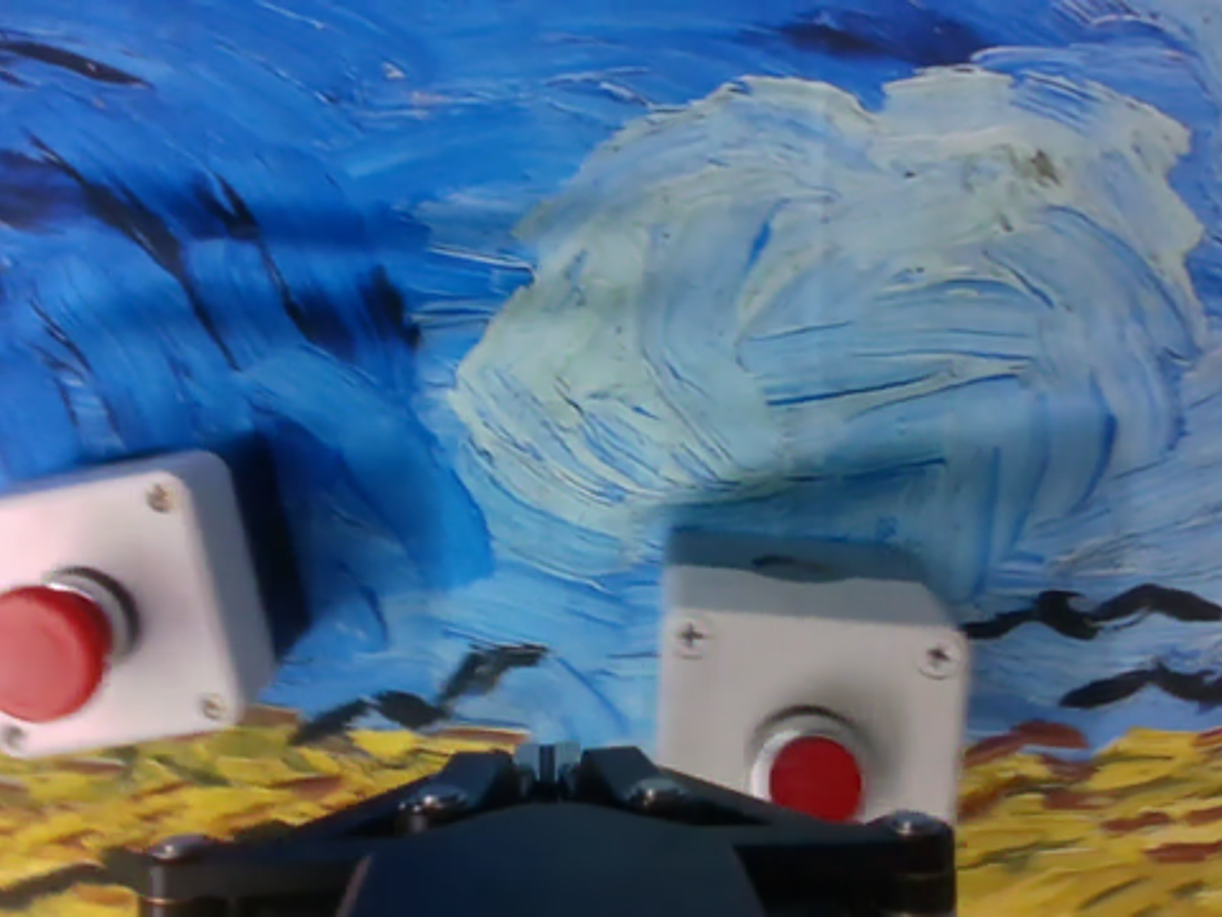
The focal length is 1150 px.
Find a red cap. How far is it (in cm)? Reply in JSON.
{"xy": [42, 632], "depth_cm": 28.0}
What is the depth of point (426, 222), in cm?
35.0
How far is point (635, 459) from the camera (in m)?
0.358
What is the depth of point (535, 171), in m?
0.346
